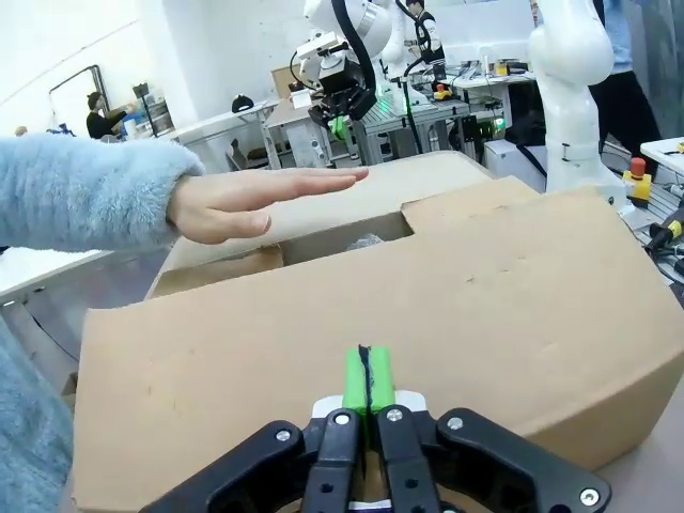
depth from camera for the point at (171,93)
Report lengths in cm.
312.2
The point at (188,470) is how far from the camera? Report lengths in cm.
13.5
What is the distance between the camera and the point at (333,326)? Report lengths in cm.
18.4
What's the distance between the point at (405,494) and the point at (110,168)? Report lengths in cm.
37.5
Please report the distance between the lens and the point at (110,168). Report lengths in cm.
32.6
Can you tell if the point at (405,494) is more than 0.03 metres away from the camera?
yes
